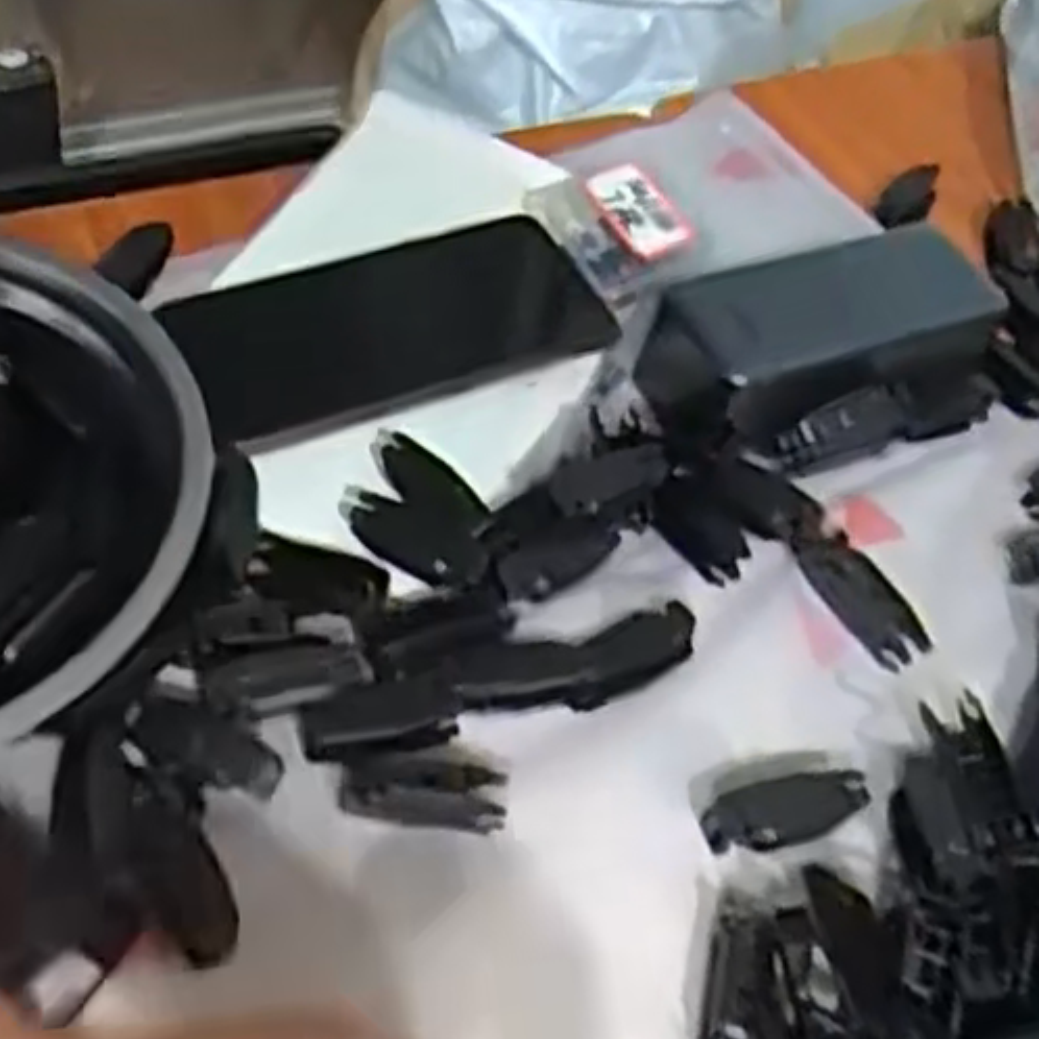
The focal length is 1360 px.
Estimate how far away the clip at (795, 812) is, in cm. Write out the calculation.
Opposite edges: (702, 832), (868, 791)
Physical size across the view ~ 5.1 cm
Size in the image = sqrt((868 - 702)**2 + (832 - 791)**2) = 171 px
Depth = focal length * physical size / size in the image = 1360 * 5.1 / 171 = 40.6 cm
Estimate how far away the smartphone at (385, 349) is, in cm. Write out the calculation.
Opposite edges: (200, 393), (591, 284)
Physical size across the view ~ 15.6 cm
Size in the image = sqrt((591 - 200)**2 + (393 - 284)**2) = 406 px
Depth = focal length * physical size / size in the image = 1360 * 15.6 / 406 = 52.3 cm
